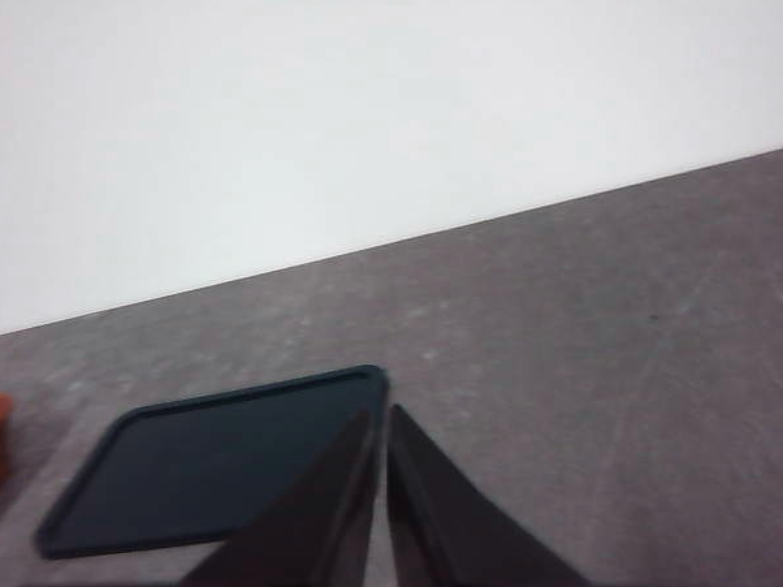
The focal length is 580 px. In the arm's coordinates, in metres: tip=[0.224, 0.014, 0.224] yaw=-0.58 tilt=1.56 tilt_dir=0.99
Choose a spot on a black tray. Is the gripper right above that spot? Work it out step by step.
Black tray: at (212, 462)
Going straight down, the gripper lands: below the image
Gap right in the image ≈ -0.194 m
Gap up in the image ≈ 0.274 m
Image right, in the arm's axes = (cos(yaw), sin(yaw)) = (cos(-0.58), sin(-0.58)) = (0.836, -0.548)
Image up, in the arm's axes = (-sin(yaw), cos(yaw)) = (0.548, 0.836)
Move = gap right × image right + gap up × image up = -0.194 × (0.836, -0.548) + 0.274 × (0.548, 0.836) = (-0.012, 0.335) m
Target = tip + move = (0.224, 0.014) + (-0.012, 0.335) = (0.212, 0.349) m
Distance to move = √((-0.012)² + 0.335²) = 0.335 m
Lined up (within 0.02 m)? 0.335 ≥ 0.02, so no
